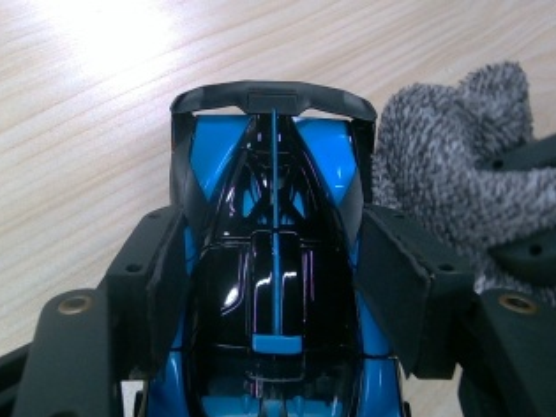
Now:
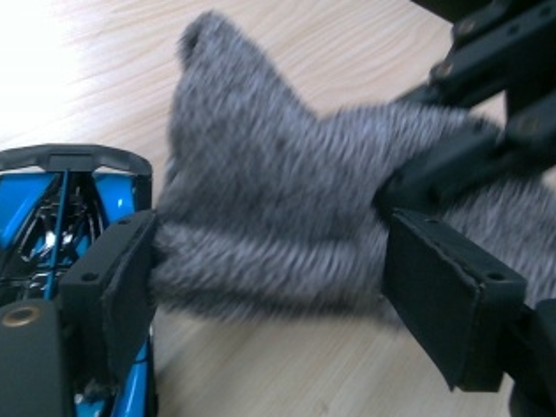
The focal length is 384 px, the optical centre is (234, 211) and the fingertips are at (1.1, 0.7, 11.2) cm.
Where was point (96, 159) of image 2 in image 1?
[302, 100]
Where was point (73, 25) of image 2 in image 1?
out of view
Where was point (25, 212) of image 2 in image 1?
[227, 161]
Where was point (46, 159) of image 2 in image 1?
[246, 99]
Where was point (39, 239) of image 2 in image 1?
[246, 193]
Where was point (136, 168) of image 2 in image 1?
[354, 111]
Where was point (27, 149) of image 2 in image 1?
[224, 86]
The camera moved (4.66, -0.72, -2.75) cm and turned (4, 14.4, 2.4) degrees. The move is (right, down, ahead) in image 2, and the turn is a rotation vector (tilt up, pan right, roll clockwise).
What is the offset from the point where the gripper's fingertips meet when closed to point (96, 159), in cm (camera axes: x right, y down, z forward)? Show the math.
Match in image 1: (302, 100)
Lens distortion: small
Without the rotation = (302, 100) rotated by (-4, -14.4, -2.4) degrees = (200, 129)
Shift in x = 200 − 96 = 104 px
Pixels from centre = 200 − 234 = -34 px
Depth = (focal length × move right − pixels from centre × move ahead) / shift = (384 × 4.66 − (-34) × (-2.75)) / 104 = (1789.44 − 93.5) / 104 = 1695.94 / 104 = 16.3 cm
Right of the camera = (x − centre x) × depth / focal length = (96 − 234) × 16.3 / 384 = -5.9 cm
Down from the camera = (y − centre y) × depth / focal length = (159 − 211) × 16.3 / 384 = -2.2 cm
Offset = (right, down, depth) − fingertips = (-5.9, -2.2, 16.3) − (1.1, 0.7, 11.2) = (-7.0, -2.9, 5.1) cm
Would closing now pinch that exact spot? no
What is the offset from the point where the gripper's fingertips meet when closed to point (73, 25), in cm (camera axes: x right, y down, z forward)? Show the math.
Match in image 1: out of view, so can't triangulate
Depth ≈ 26.4 cm
Right of the camera ≈ -11.2 cm
Down from the camera ≈ -12.9 cm
Offset = (right, down, depth) − fingertips = (-11.2, -12.9, 26.4) − (1.1, 0.7, 11.2) = (-12.3, -13.6, 15.2) cm
Would closing now pinch that exact spot? no
